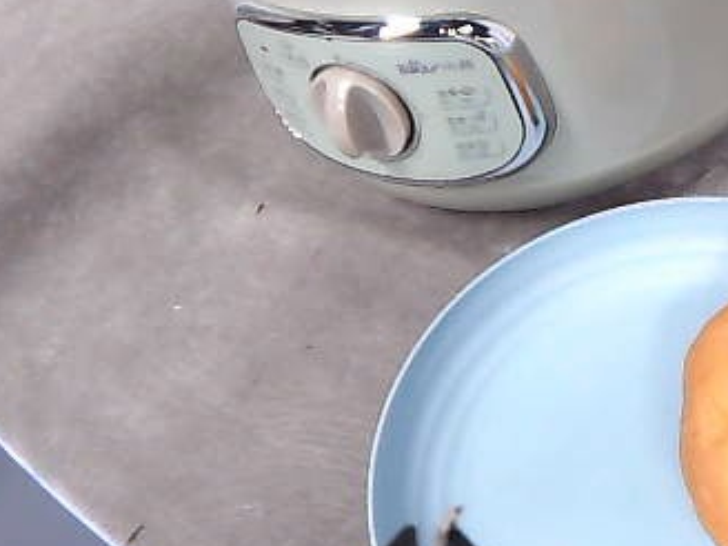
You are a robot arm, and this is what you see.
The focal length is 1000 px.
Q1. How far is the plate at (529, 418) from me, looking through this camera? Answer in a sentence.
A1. The camera is 359 mm from the plate at (529, 418).

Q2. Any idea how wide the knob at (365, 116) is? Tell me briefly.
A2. 40 mm, roughly.

